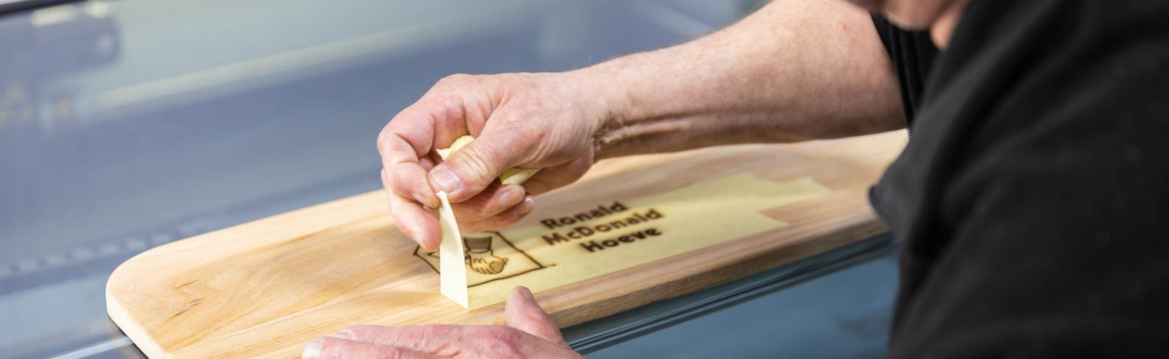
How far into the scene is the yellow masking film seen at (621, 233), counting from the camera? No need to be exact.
76 centimetres
